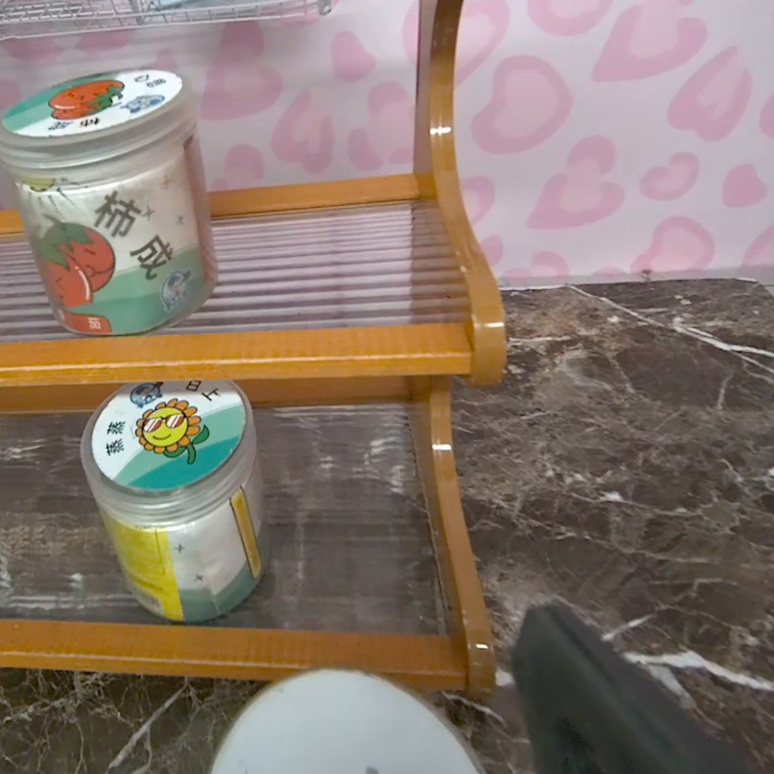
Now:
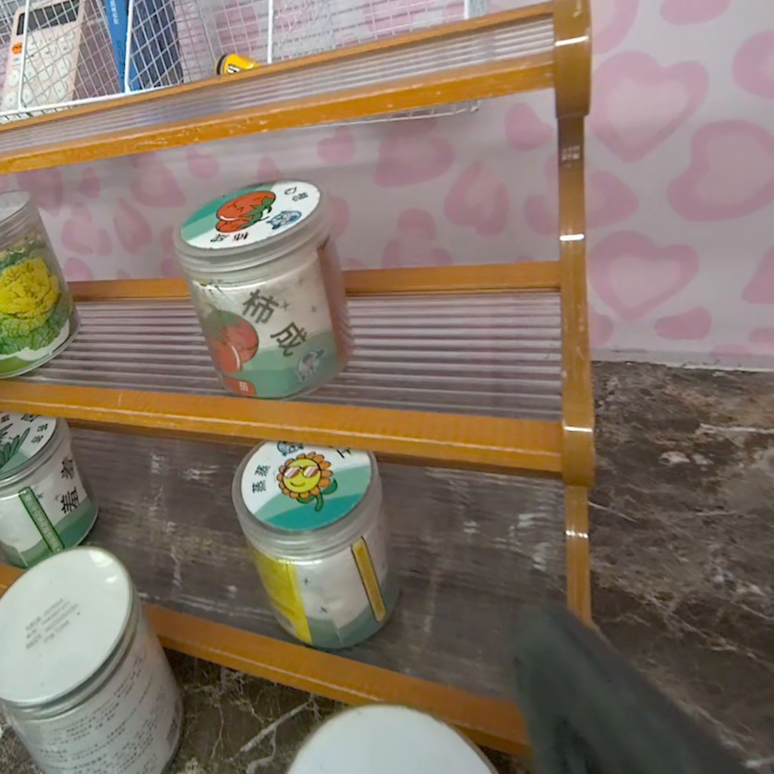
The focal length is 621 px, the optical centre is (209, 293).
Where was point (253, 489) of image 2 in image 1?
[108, 451]
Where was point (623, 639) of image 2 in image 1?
[483, 545]
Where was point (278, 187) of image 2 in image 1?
[124, 76]
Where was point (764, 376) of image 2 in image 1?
[549, 292]
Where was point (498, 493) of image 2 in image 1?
[347, 424]
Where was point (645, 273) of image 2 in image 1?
hidden
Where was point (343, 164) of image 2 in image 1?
hidden
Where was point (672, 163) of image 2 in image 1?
[477, 97]
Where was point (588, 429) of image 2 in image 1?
[500, 321]
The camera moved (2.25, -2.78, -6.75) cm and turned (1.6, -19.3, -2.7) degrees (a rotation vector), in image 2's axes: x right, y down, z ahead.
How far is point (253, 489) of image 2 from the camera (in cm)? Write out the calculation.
In image 1: (108, 451)
Lens distortion: small, but non-square pixels can throw off triangulation
Estimated depth: about 35.8 cm
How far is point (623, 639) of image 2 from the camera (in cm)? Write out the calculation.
In image 1: (483, 545)
Lens distortion: small, but non-square pixels can throw off triangulation
Estimated depth: about 33.7 cm
